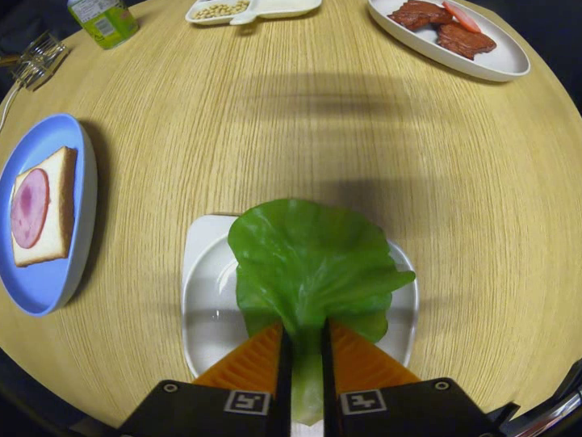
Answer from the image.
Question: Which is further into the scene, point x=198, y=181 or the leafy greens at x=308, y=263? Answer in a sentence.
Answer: Depth comparison of point x=198, y=181 and the leafy greens at x=308, y=263: the farther is point x=198, y=181.

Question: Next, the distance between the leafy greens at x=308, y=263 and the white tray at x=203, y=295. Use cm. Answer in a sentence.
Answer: The estimated distance from the white tray at x=203, y=295 to the leafy greens at x=308, y=263 is 7.3 cm.

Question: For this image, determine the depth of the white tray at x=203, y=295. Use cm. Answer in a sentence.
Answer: In this image, the depth of the white tray at x=203, y=295 is roughly 15.4 cm.

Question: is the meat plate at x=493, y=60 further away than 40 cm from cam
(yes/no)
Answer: no

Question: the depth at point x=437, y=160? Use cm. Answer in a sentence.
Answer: Seen from the camera, point x=437, y=160 lies at a depth of 16.2 cm.

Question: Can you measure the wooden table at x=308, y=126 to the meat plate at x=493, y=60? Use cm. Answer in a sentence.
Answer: The distance separating the wooden table at x=308, y=126 and the meat plate at x=493, y=60 is roughly 24.2 cm.

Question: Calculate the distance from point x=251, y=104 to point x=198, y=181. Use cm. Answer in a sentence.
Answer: distance from point x=251, y=104 to point x=198, y=181 is roughly 7.6 cm

